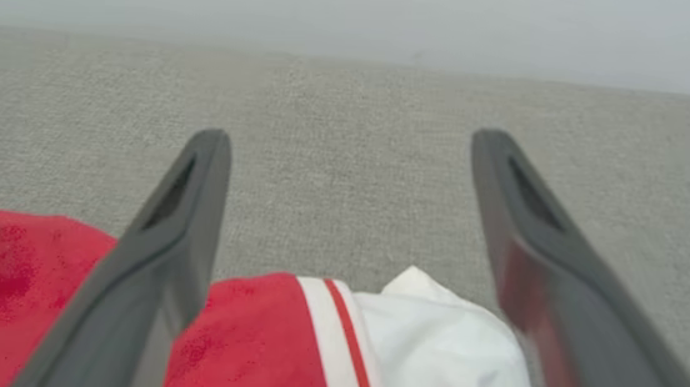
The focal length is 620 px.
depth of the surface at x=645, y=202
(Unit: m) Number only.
0.313
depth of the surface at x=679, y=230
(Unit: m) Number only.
0.300
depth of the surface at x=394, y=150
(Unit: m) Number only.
0.329
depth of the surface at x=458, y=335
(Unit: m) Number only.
0.217
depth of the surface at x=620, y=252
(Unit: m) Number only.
0.286
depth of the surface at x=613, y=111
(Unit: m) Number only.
0.381
